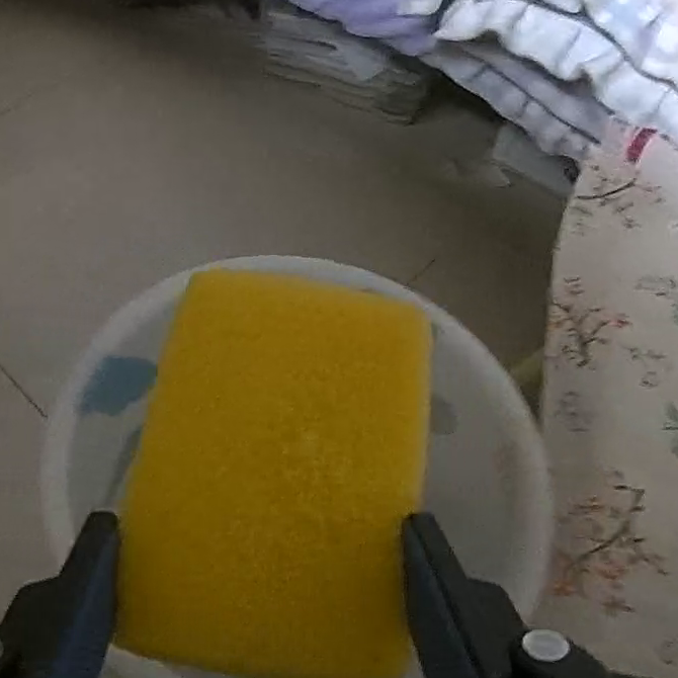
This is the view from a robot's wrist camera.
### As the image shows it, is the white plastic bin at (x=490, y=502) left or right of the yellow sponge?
Right

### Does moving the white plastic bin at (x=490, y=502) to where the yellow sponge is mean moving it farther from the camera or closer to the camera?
Closer

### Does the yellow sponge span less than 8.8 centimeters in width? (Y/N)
Y

